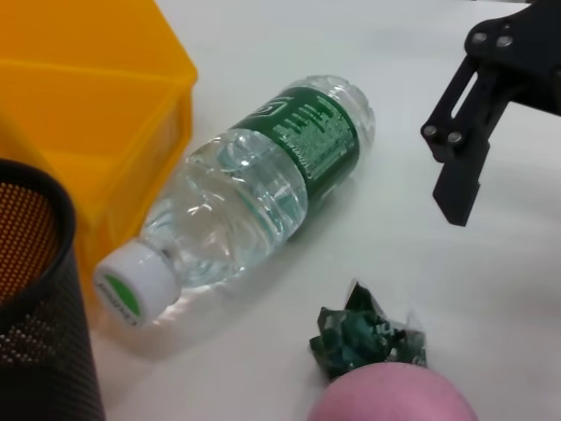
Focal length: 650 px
Width across the bottle cap at (134, 280), please.
A) 0.016 m
B) 0.031 m
C) 0.062 m
D) 0.124 m
B) 0.031 m

How far does the camera sit from the bottle cap at (134, 280)?
A) 0.447 m
B) 0.142 m
C) 0.791 m
D) 0.252 m
D) 0.252 m

